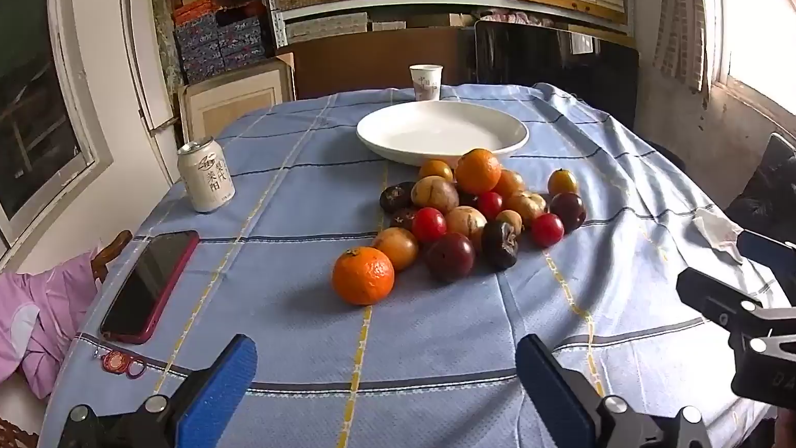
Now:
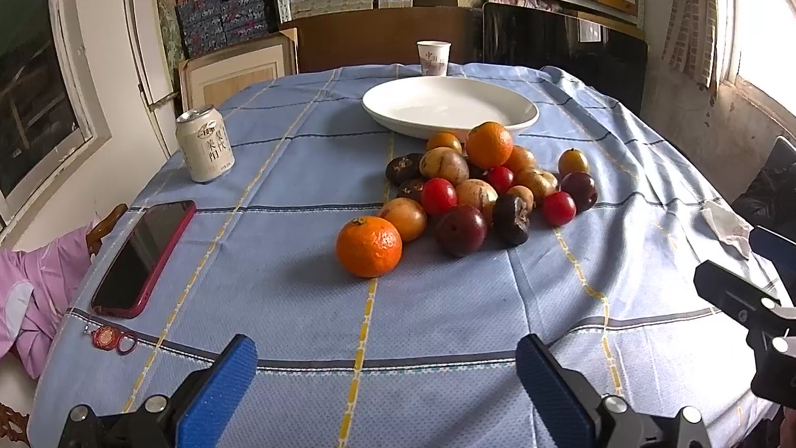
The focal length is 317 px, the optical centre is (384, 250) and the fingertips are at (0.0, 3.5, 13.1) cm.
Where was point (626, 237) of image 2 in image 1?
[615, 253]
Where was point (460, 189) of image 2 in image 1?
[450, 217]
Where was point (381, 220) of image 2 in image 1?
[374, 250]
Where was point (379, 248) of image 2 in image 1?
[372, 277]
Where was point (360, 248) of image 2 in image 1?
[354, 277]
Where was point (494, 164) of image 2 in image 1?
[484, 190]
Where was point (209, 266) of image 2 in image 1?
[213, 295]
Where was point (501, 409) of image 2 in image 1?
[485, 425]
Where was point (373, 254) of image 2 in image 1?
[366, 283]
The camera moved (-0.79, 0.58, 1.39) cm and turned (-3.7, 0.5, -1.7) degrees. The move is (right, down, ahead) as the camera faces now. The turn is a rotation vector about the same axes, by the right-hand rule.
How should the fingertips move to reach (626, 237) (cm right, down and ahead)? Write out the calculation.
Match in image 1: (615, 253)
Lens distortion: too large to triangulate
Depth by eye: about 22.5 cm
Right of the camera: about 21.9 cm
Down from the camera: about -1.2 cm
Offset = (right, down, depth) - fingertips = (21.9, -1.2, 22.5) - (0.0, 3.5, 13.1) = (21.9, -4.7, 9.4) cm
Between the fingers? no
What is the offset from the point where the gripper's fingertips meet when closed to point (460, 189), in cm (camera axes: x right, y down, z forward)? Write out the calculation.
Match in image 1: (450, 217)
Lens distortion: too large to triangulate
Depth by eye: about 25.7 cm
Right of the camera: about 6.4 cm
Down from the camera: about -5.1 cm
Offset = (right, down, depth) - fingertips = (6.4, -5.1, 25.7) - (0.0, 3.5, 13.1) = (6.4, -8.6, 12.6) cm
Between the fingers? no
